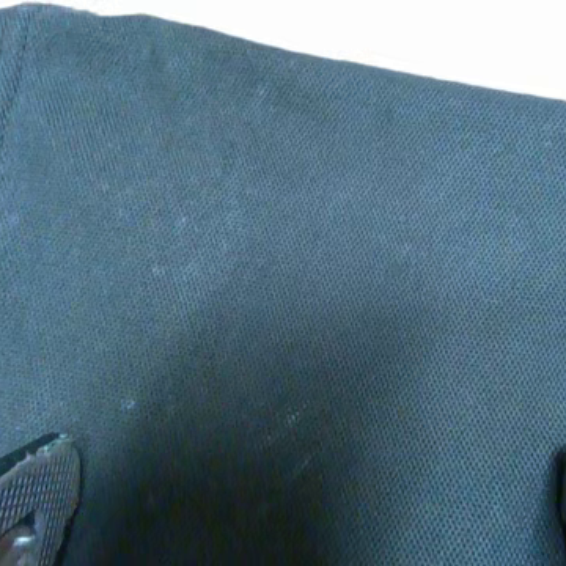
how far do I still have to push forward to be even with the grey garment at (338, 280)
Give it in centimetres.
about 3.0 cm
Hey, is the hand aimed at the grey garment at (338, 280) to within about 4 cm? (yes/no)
yes
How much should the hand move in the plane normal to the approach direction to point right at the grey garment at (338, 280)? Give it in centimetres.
right by 0.4 cm / up by 2.4 cm
